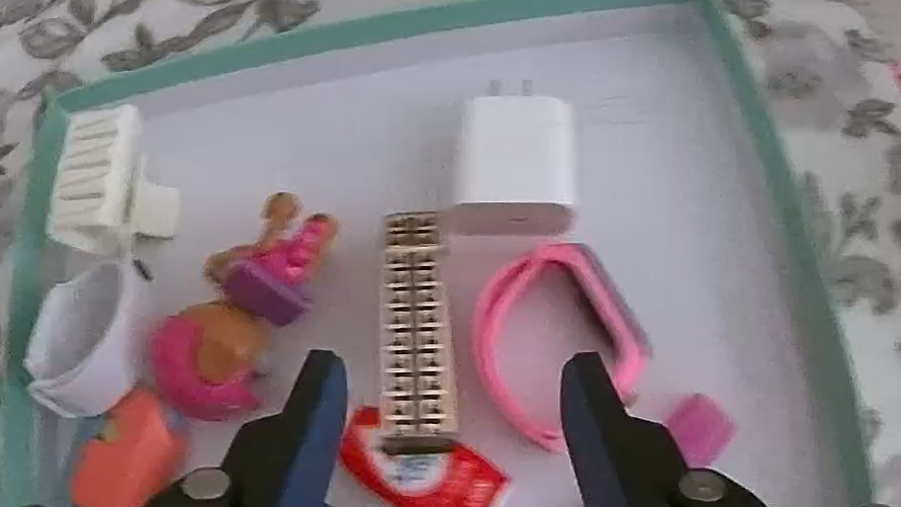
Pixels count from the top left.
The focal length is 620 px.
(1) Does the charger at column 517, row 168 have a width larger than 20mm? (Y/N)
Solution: Y
